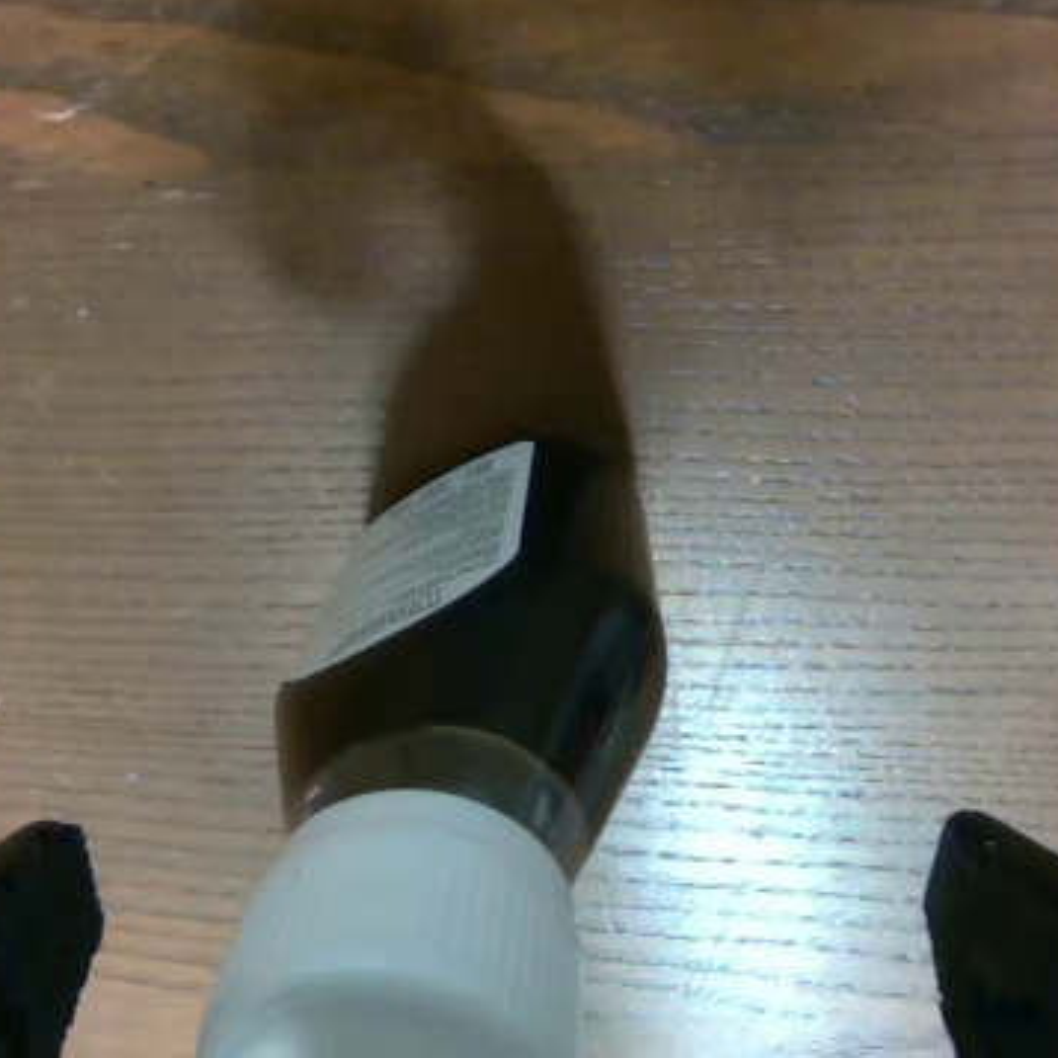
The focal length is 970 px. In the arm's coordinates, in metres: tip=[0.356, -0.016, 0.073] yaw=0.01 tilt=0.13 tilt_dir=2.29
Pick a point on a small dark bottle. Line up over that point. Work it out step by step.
Small dark bottle: pixel (481, 632)
Where the gripper would land: (524, 548)
Offset right in the image ≈ -0.001 m
Offset up in the image ≈ 0.018 m (measured in the arm's xy plane; from this camera angle, the point appears below the landing spot)
Image right, in the arm's axes = (cos(yaw), sin(yaw)) = (cos(0.01), sin(0.01)) = (1.000, 0.010)
Image up, in the arm's axes = (-sin(yaw), cos(yaw)) = (-0.010, 1.000)
Move = offset right × image right + offset up × image up = -0.001 × (1.000, 0.010) + 0.018 × (-0.010, 1.000) = (-0.001, 0.018) m
Target = tip + move = (0.356, -0.016) + (-0.001, 0.018) = (0.355, 0.002) m
Length of the move = √((-0.001)² + 0.018²) = 0.018 m
Lined up before moving (within 0.02 m)? 0.018 < 0.02, so yes
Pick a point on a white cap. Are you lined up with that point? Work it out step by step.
White cap: pixel (407, 926)
Where the gripper would land: (524, 548)
Offset right in the image ≈ -0.003 m
Offset up in the image ≈ 0.013 m (measured in the arm's xy plane; from this camera angle, the point appears below the landing spot)
Image right, in the arm's axes = (cos(yaw), sin(yaw)) = (cos(0.01), sin(0.01)) = (1.000, 0.010)
Image up, in the arm's axes = (-sin(yaw), cos(yaw)) = (-0.010, 1.000)
Move = offset right × image right + offset up × image up = -0.003 × (1.000, 0.010) + 0.013 × (-0.010, 1.000) = (-0.003, 0.013) m
Target = tip + move = (0.356, -0.016) + (-0.003, 0.013) = (0.353, -0.003) m
Length of the move = √((-0.003)² + 0.013²) = 0.013 m
Lined up (within 0.02 m)? 0.013 < 0.02, so yes
